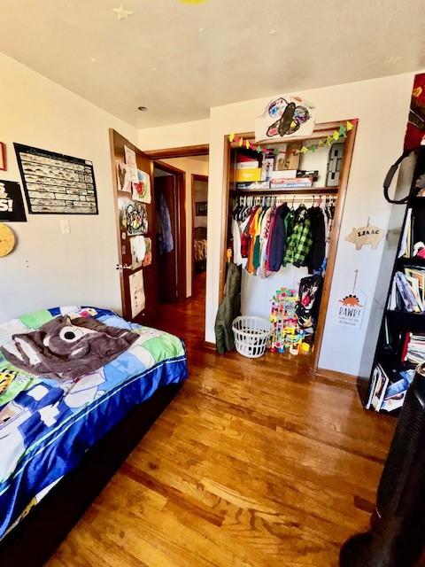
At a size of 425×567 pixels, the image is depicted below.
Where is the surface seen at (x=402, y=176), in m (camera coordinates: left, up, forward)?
(-1.30, 0.73, 1.63)

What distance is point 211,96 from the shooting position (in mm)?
1846

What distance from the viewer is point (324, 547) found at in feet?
3.32

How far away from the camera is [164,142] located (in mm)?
2479

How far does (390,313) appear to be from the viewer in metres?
1.58

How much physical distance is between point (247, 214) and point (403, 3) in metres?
1.43

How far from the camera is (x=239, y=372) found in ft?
7.07

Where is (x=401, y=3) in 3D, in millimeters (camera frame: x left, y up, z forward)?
(-834, 1232, 1045)

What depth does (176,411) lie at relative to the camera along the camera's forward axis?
1705mm

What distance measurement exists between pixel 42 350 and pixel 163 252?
2.50 meters

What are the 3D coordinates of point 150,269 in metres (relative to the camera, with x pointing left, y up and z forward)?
(0.74, 0.16, 2.84)

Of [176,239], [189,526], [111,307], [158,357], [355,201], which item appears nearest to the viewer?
[189,526]

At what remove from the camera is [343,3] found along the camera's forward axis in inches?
41.7

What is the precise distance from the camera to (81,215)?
6.72 ft

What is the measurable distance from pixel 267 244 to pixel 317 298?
2.39 feet

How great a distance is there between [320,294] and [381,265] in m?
0.59

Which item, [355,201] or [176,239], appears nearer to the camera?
[355,201]

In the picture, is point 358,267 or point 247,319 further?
point 247,319

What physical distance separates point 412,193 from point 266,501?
186 centimetres

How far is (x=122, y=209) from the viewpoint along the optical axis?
219cm

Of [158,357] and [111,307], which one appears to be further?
[111,307]

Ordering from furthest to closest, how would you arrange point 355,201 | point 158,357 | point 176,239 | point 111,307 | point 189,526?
point 176,239 → point 111,307 → point 355,201 → point 158,357 → point 189,526

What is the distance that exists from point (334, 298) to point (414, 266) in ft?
1.93
